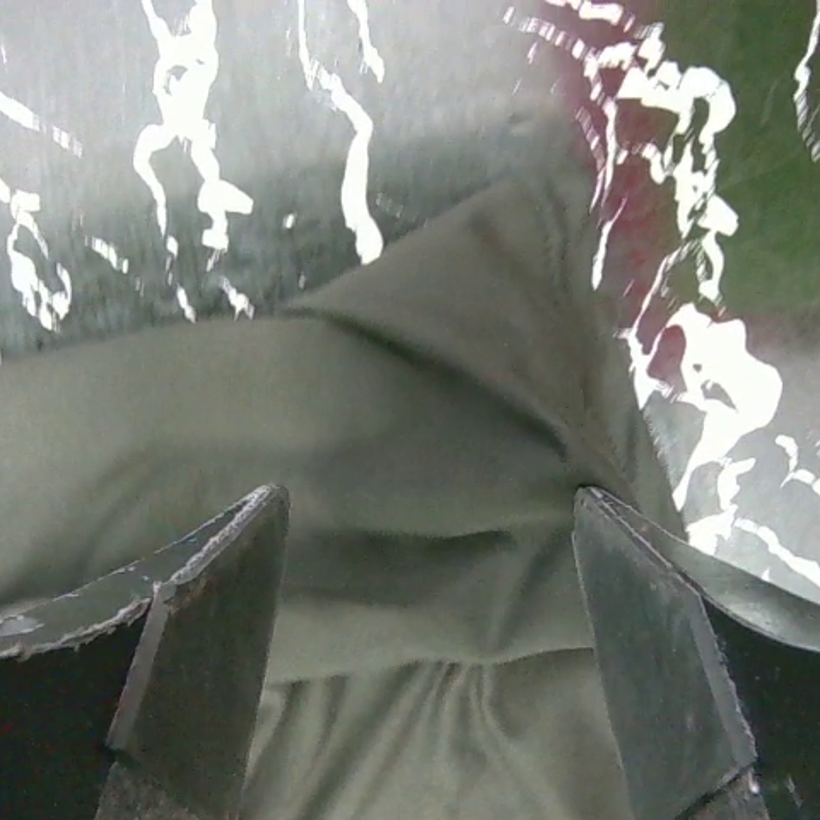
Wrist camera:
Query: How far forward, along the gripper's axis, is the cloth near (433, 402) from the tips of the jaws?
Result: 2.9 cm
